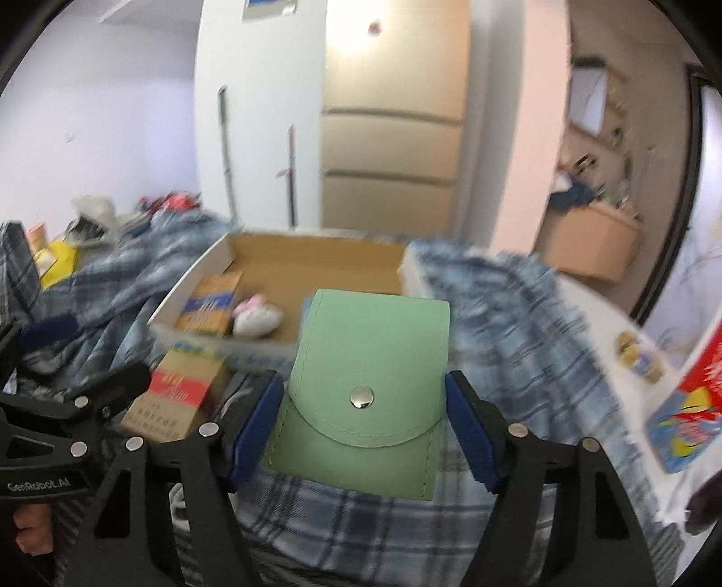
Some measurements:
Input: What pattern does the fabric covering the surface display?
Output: The fabric displays a plaid pattern.
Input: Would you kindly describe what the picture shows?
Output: The picture shows black gripper jaws with blue pads on either side of a mint-green snap pouch, above a cloth-covered surface holding an open box and a smaller carton, with a white and beige interior behind.
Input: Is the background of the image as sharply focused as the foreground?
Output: No, the background appears noticeably blurrier than the foreground.
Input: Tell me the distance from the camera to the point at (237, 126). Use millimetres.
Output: In this image, the depth of the point at (237, 126) is roughly 1275 mm.
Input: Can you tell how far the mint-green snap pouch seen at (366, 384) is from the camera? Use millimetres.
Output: As far as I can tell, the mint-green snap pouch seen at (366, 384) is 113 mm from the camera.
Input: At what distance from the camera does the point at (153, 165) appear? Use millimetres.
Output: From the lens, the point at (153, 165) is about 2122 mm away.
